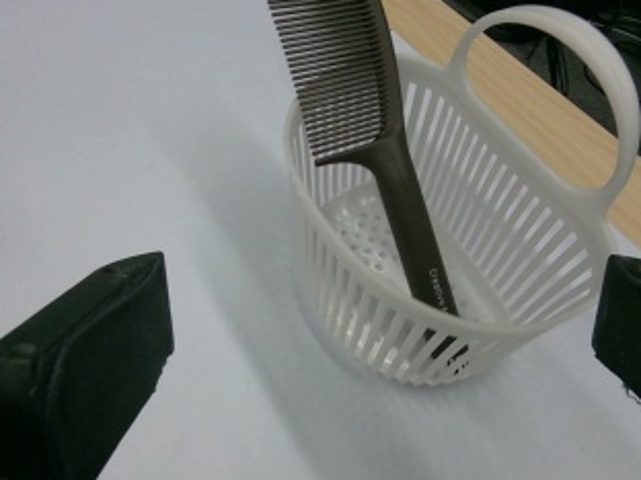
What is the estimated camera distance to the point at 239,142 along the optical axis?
30.1 centimetres

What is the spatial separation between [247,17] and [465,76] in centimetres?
24.9

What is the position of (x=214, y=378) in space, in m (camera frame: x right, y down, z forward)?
(-0.051, 0.067, 0.217)

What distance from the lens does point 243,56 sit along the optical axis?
35.0cm

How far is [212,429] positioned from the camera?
205 millimetres

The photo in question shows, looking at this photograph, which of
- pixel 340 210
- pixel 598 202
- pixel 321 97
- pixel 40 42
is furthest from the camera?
pixel 40 42

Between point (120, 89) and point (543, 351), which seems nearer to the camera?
point (543, 351)

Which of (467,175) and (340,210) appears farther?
(340,210)

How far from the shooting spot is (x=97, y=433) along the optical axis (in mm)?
65

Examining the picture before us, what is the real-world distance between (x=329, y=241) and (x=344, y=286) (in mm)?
27

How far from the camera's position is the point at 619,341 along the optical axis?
0.080 metres

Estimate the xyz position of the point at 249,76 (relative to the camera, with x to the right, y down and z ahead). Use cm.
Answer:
(-5.3, -12.2, 33.7)

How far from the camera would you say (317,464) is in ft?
0.649

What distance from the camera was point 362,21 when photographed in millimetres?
177

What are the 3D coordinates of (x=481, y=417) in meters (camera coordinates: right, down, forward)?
(0.077, 0.085, 0.209)

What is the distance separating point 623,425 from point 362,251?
0.510 ft

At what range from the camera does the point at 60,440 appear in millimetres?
58

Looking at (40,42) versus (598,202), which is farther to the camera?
(40,42)

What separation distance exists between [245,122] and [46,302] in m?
0.163

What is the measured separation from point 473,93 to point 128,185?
0.206 metres

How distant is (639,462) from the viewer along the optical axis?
0.198 meters

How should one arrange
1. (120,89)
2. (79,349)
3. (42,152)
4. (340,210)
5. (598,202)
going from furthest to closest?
1. (120,89)
2. (42,152)
3. (340,210)
4. (598,202)
5. (79,349)

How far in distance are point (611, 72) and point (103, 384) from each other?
6.21 inches
